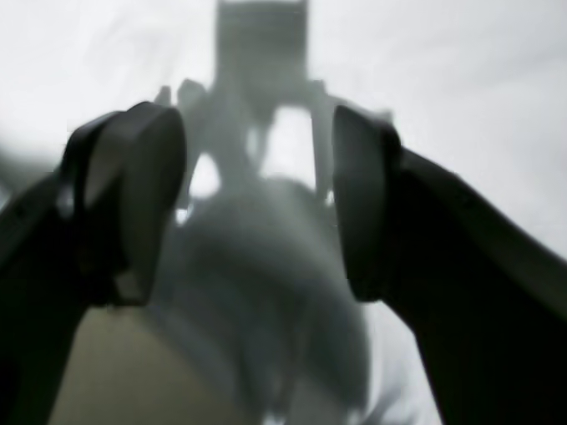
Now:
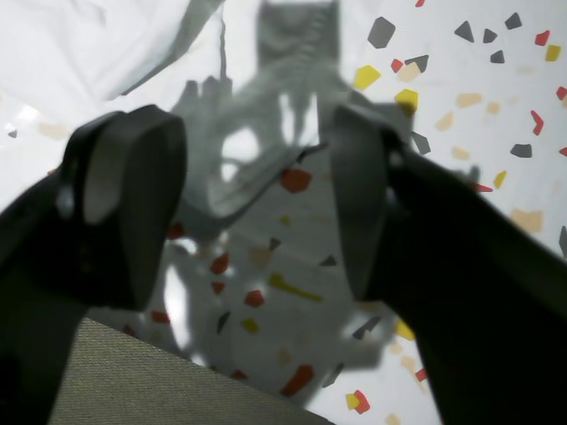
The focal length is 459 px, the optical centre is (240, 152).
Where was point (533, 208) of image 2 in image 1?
out of view
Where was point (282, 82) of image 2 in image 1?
moved
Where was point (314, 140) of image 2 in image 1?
hidden
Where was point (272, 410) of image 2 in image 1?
[200, 399]
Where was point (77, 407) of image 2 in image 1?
hidden
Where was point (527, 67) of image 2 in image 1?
out of view
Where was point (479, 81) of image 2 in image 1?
out of view
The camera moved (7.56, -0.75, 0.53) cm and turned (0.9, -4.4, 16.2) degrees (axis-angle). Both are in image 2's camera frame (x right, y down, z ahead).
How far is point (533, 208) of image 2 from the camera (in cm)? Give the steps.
Same point in image 1: out of view, so can't triangulate
Depth ≈ 24.1 cm
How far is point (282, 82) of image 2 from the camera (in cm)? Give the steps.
Same point in image 1: it moved, so can't triangulate
Depth ≈ 22.8 cm
